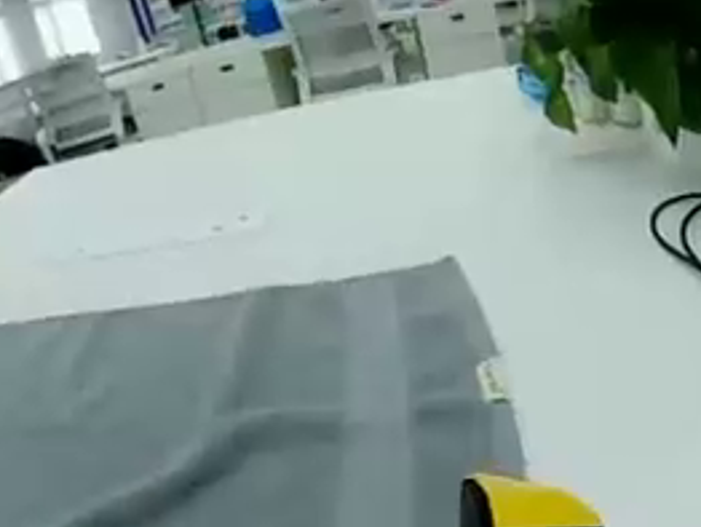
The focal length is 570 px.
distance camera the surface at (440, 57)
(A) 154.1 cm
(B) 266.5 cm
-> B
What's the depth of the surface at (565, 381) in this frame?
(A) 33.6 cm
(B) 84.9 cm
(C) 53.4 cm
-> A
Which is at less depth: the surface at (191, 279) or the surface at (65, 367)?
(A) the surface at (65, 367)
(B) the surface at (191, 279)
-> A
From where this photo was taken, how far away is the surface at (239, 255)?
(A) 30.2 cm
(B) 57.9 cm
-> B
